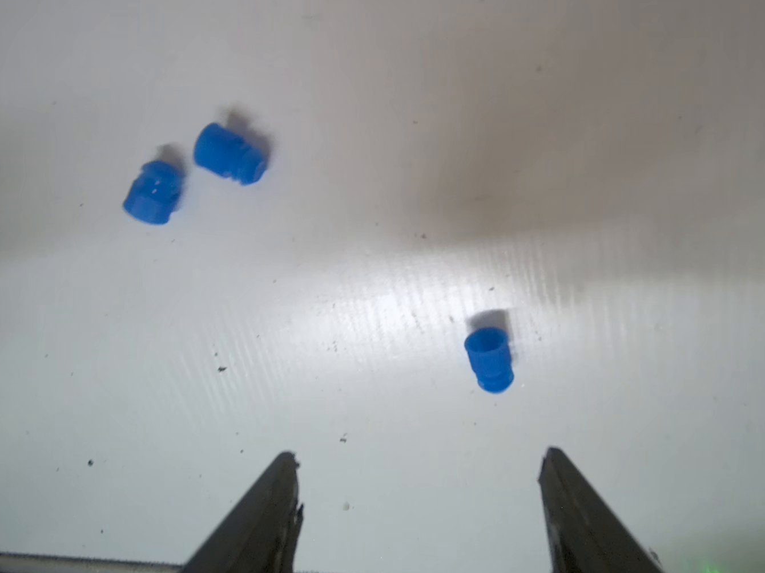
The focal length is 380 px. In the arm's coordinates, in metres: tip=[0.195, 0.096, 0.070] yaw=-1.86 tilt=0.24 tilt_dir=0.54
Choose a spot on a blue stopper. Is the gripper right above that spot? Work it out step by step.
Blue stopper: pixel (487, 343)
Where the gripper would land: (442, 340)
Gap right in the picture ~ 0.017 m
Gap up in the picture ~ 0.005 m
Picture right, in the arm's axes = (cos(yaw), sin(yaw)) = (cos(-1.86), sin(-1.86)) = (-0.285, -0.958)
Picture up, in the arm's axes = (-sin(yaw), cos(yaw)) = (0.958, -0.285)
Move = gap right * picture right + gap up * picture up = 0.017 * (-0.285, -0.958) + 0.005 * (0.958, -0.285) = (0.000, -0.018) m
New position = tip + move = (0.195, 0.096) + (0.000, -0.018) = (0.195, 0.078) m
Length of the move = sqrt(0.000**2 + (-0.018)**2) = 0.018 m
Lined up (within 0.02 m)? 0.018 < 0.02, so yes
